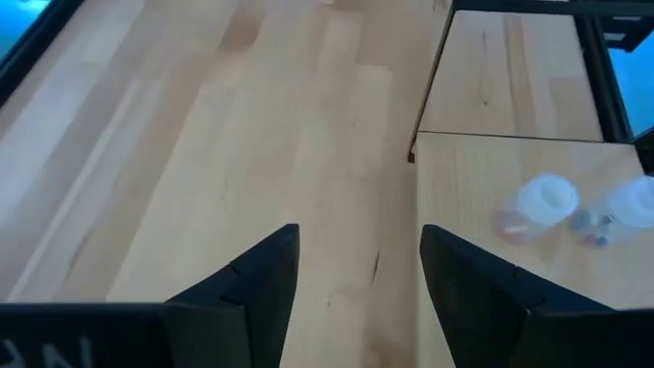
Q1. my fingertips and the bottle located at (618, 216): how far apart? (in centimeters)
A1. 22.5

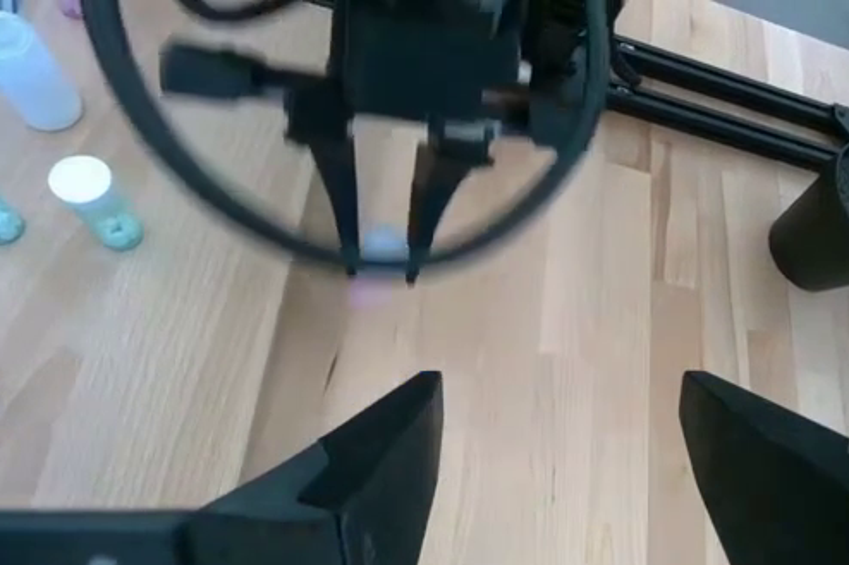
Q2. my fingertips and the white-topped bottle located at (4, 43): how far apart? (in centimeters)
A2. 35.3

